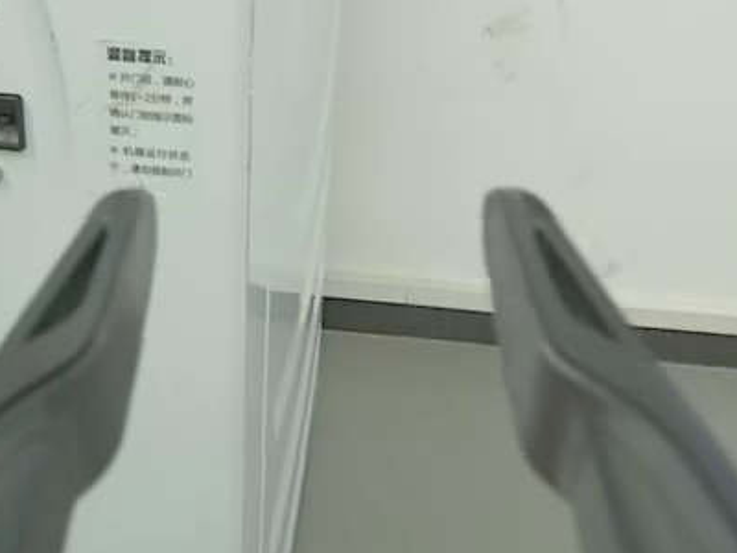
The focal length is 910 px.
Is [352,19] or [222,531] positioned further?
[352,19]

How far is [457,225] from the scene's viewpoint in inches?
39.66

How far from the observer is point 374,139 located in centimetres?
96.7

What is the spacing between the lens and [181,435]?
0.377 meters

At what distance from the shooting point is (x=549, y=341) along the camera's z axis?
0.093 meters

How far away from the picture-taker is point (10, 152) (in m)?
0.335

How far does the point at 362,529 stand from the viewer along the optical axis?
0.827 metres

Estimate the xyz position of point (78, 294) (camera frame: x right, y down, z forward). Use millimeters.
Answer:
(-30, 2, 95)

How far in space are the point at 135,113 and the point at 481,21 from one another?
65.5 centimetres

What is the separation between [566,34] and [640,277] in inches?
11.29

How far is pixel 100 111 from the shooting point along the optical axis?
0.304 m

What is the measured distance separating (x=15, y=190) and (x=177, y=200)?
2.86 inches

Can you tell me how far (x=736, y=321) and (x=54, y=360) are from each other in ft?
3.377

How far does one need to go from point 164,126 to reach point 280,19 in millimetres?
78

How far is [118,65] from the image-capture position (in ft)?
0.969

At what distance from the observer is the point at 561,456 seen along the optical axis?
0.092m

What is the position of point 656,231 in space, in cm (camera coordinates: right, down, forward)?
(30.7, -5.1, 99.2)

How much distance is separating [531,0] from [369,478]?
48.5cm

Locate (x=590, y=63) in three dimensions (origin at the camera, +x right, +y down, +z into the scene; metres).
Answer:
(0.223, -0.215, 0.910)

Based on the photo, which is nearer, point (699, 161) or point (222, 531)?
point (222, 531)
